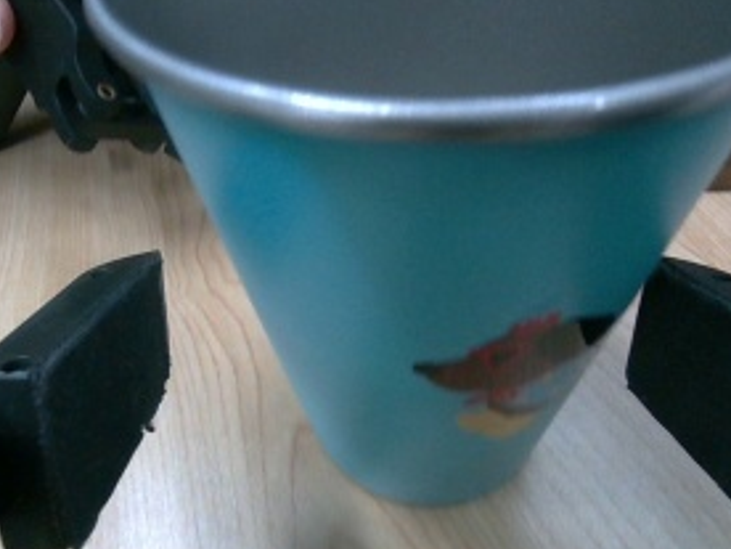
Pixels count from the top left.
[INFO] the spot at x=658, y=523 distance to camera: 13 cm
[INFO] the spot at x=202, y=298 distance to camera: 18 cm
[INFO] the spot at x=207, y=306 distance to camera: 18 cm
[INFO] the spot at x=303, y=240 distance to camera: 6 cm
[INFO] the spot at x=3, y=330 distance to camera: 17 cm
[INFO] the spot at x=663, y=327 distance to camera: 8 cm
